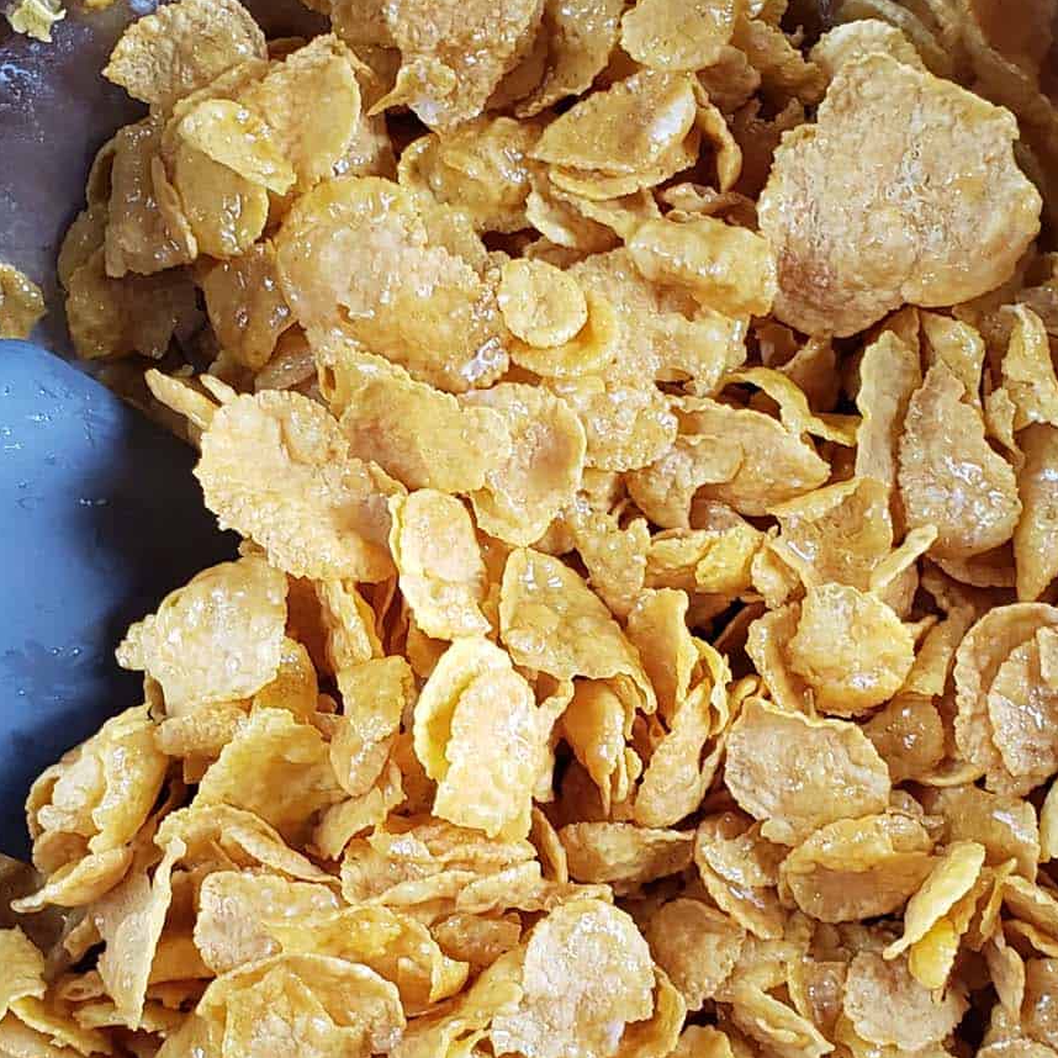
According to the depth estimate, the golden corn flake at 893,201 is 0.336m from the camera.
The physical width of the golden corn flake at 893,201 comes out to 0.031m.
